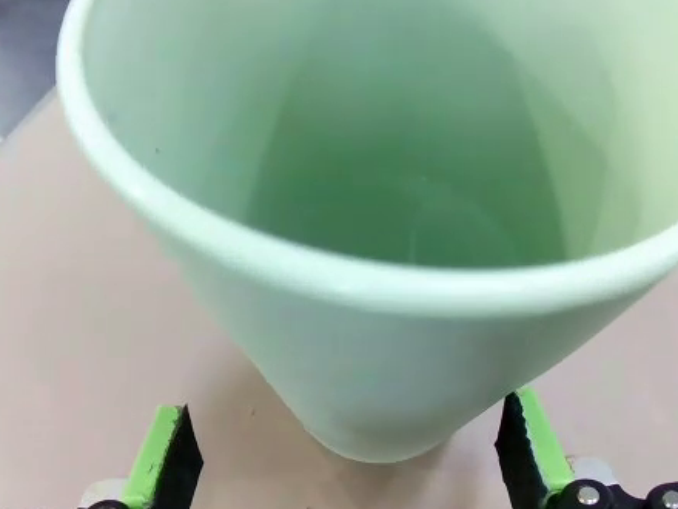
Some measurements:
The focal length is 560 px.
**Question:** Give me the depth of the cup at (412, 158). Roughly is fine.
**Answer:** 0.14 m

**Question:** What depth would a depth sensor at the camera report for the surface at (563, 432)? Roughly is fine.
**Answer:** 0.18 m

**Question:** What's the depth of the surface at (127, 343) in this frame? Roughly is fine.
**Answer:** 0.20 m

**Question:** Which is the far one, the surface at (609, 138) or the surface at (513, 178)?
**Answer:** The surface at (513, 178)

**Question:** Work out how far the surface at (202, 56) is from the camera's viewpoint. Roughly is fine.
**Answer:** 0.09 m

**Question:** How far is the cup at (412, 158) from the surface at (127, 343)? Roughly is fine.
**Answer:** 0.13 m

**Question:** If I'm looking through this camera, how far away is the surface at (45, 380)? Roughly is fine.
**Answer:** 0.20 m

